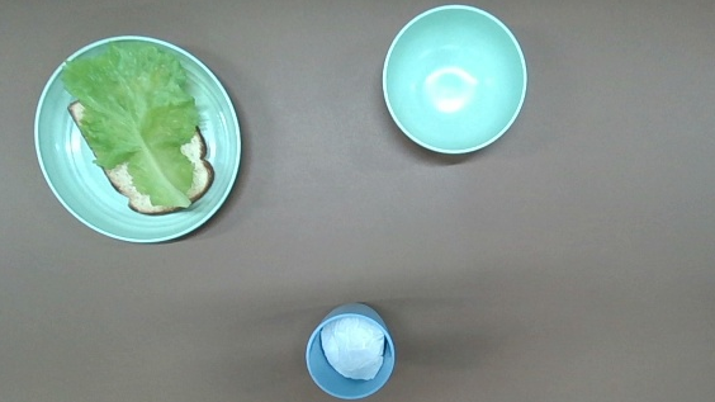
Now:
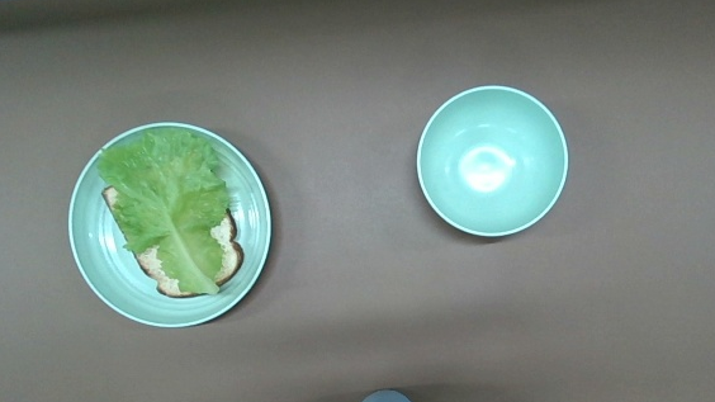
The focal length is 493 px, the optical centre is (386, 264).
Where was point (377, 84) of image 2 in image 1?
[344, 3]
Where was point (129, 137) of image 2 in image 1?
[94, 50]
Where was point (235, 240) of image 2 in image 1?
[205, 158]
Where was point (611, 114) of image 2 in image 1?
[571, 39]
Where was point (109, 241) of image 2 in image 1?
[78, 157]
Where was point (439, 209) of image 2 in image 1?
[404, 128]
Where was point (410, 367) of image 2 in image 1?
[376, 281]
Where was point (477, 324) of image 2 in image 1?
[439, 241]
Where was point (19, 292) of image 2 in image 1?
out of view
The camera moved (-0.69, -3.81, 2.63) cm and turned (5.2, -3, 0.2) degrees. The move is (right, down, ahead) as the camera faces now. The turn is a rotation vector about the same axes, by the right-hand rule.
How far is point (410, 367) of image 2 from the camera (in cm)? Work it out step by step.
Same point in image 1: (376, 281)
Lens distortion: small
With the camera's turn undone = (376, 281) rotated by (-5.2, 3, -0.2) degrees = (402, 326)
Disparity in y = 326 - 367 = -41 px
Pixels from centre = 326 - 264 = 62 px
Depth = (focal length * move down - pixels from centre * move ahead) / disparity = (493 * (-3.81) - 62 * 2.63) / (-41) = (-1878.33 - 163.06) / (-41) = -2041.39 / (-41) = 49.8 cm
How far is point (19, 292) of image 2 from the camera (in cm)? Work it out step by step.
Same point in image 1: out of view, so can't triangulate
Depth by eye ≈ 51.1 cm
